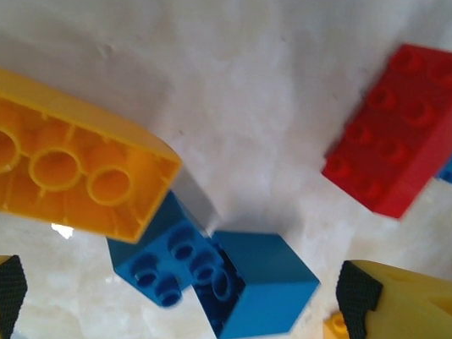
**Question:** Pick the item nearer the photo's right edge: the red lego at (397,142) or the orange lego at (3,142)?
**Answer:** the red lego

**Question:** Of the two upright gridlines in a rule-of-thirds overlay, which one, left or right, is closer to the orange lego at (3,142)?
**Answer:** left

